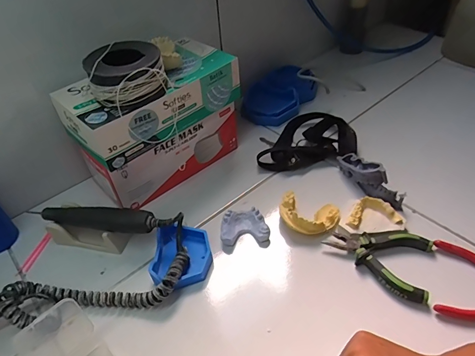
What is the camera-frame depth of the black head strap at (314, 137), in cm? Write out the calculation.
Edges: (256, 160), (355, 132)
Actual size parallel to the image plane ≈ 15.9 cm
Apparent size = √((355 - 256)² + (160 - 132)²) = 103 px
Focal length ≈ 360 px
Distance = focal length · actual size / apparent size = 360 · 15.9 / 103 = 55.6 cm
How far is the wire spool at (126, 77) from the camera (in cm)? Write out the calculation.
Edges: (89, 88), (163, 62)
Actual size parallel to the image plane ≈ 8.9 cm
Apparent size = √((163 - 89)² + (88 - 62)²) = 78 px
Distance = focal length · actual size / apparent size = 360 · 8.9 / 78 = 41.1 cm
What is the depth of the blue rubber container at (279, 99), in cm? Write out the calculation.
Edges: (246, 119), (311, 71)
Actual size parallel to the image plane ≈ 14.2 cm
Apparent size = √((311 - 246)² + (119 - 71)²) = 81 px
Distance = focal length · actual size / apparent size = 360 · 14.2 / 81 = 63.1 cm
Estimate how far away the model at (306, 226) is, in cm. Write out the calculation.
Edges: (279, 205), (338, 224)
Actual size parallel to the image plane ≈ 7.6 cm
Apparent size = √((338 - 279)² + (224 - 205)²) = 62 px
Distance = focal length · actual size / apparent size = 360 · 7.6 / 62 = 44.1 cm
